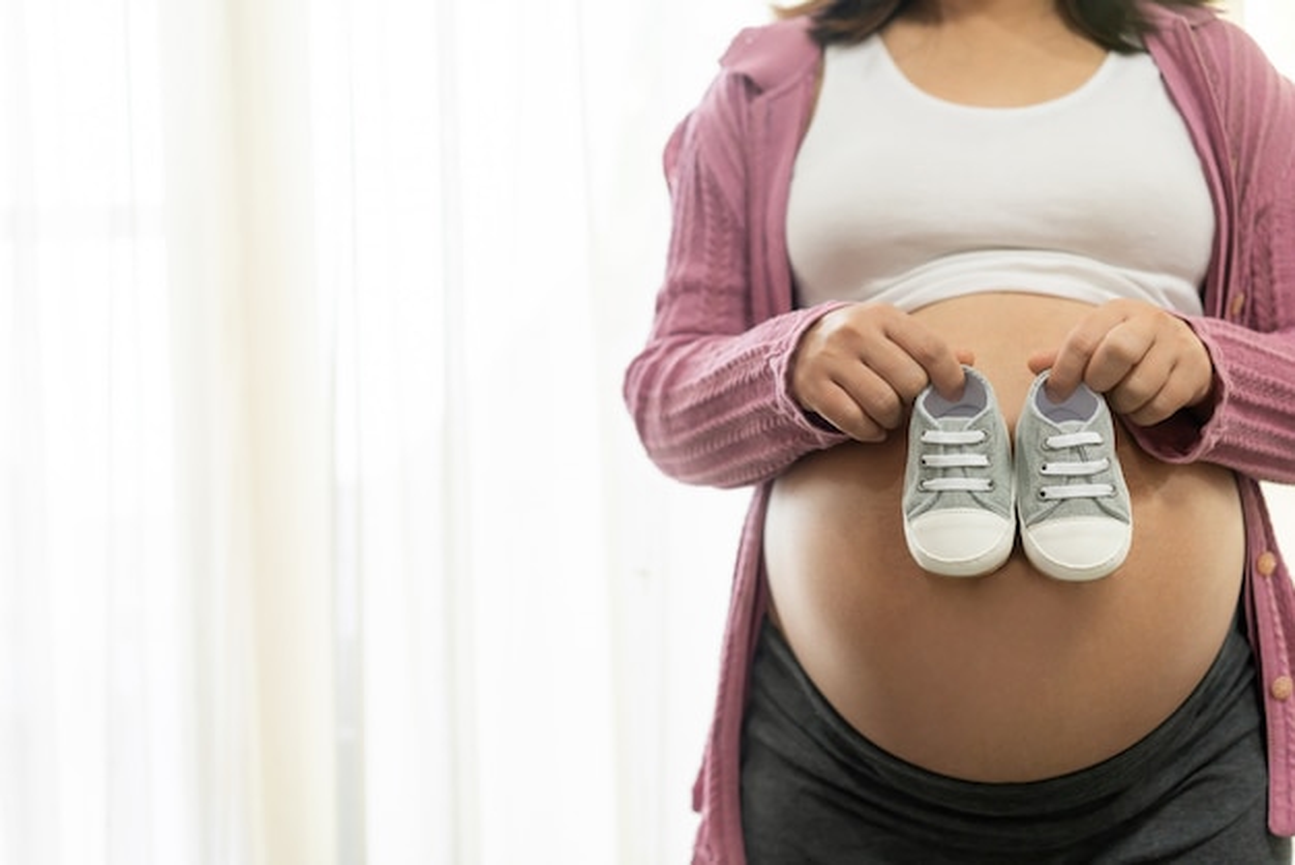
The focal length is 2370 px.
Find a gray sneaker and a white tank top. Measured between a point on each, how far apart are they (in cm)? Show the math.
Gray sneaker: pixel (958, 483), depth ~ 126.9 cm
White tank top: pixel (998, 191), depth ~ 143.5 cm
Gap in the image plane ~ 17.9 cm
Depth gap = 143.5 - 126.9 = 16.6 cm
Straight-line distance = sqrt(gap in the image plane**2 + depth gap**2) = sqrt(17.9**2 + 16.6**2) = 24.4 cm
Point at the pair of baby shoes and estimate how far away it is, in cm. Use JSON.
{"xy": [1014, 485], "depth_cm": 129.8}
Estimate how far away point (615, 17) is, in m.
1.99
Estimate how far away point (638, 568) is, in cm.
196.6
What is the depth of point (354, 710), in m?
1.97
